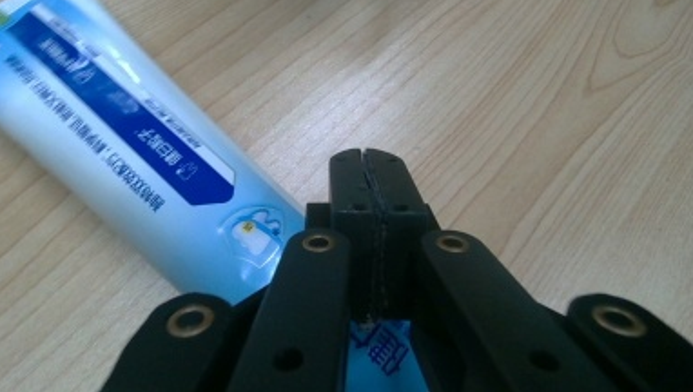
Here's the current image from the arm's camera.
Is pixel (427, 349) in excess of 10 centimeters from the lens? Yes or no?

No.

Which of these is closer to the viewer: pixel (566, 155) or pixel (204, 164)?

Pixel (204, 164).

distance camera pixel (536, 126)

15.8 centimeters.

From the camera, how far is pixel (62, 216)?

12.2 centimeters.

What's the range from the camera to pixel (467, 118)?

15.5 centimeters.

